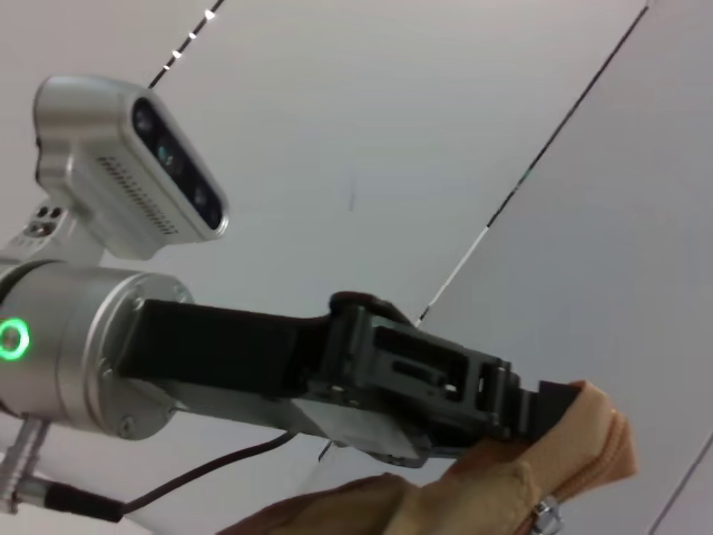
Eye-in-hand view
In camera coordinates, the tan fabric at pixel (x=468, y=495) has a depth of 17.9 cm.
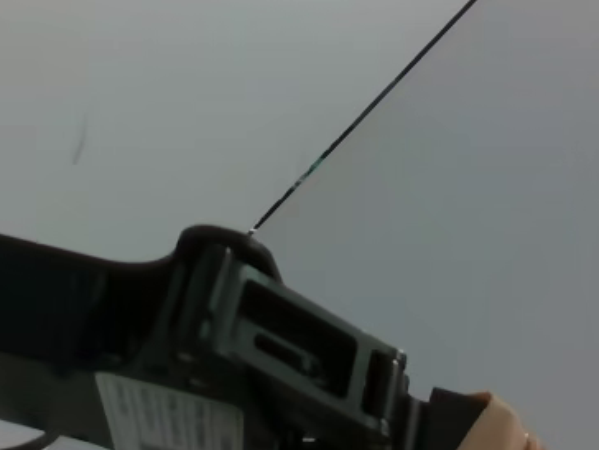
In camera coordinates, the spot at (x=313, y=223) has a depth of 76.0 cm.
